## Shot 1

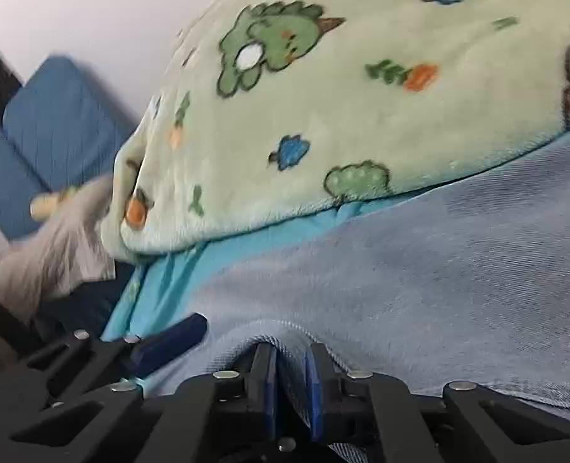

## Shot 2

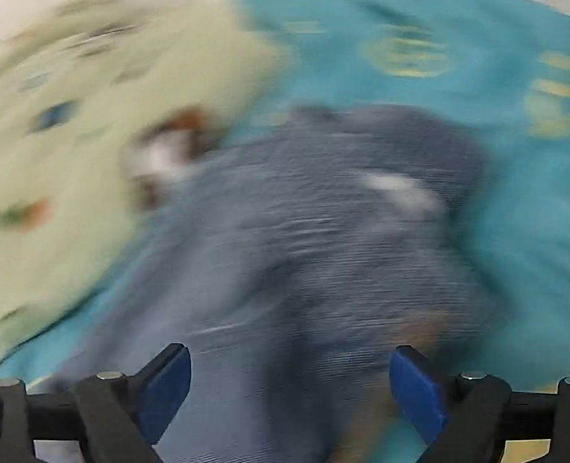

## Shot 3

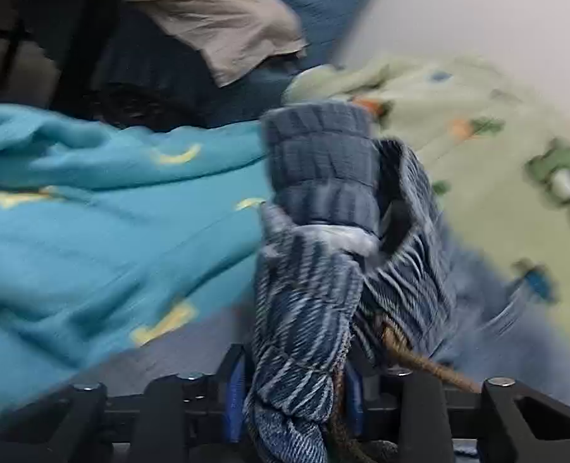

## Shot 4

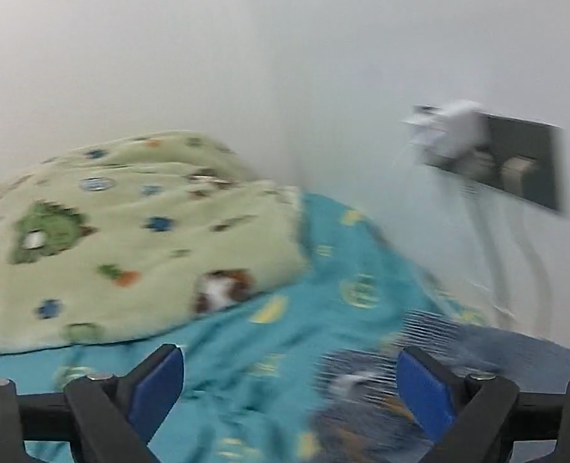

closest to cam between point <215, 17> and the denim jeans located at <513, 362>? the denim jeans located at <513, 362>
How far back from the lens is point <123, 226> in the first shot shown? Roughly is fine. 70 cm
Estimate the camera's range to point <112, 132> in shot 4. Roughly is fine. 131 cm
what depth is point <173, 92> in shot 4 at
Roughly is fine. 132 cm
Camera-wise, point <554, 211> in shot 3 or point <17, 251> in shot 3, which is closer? point <17, 251> in shot 3
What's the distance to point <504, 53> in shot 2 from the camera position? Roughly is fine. 27 cm
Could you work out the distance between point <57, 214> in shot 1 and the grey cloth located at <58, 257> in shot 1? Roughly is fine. 12 cm
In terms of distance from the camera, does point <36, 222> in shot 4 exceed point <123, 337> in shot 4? yes
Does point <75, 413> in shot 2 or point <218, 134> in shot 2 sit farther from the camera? point <218, 134> in shot 2
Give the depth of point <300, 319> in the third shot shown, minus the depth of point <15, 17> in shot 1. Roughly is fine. -99 cm
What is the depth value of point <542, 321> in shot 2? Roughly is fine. 17 cm
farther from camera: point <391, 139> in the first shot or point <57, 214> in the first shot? point <57, 214> in the first shot
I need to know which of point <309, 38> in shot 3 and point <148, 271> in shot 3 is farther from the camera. point <309, 38> in shot 3
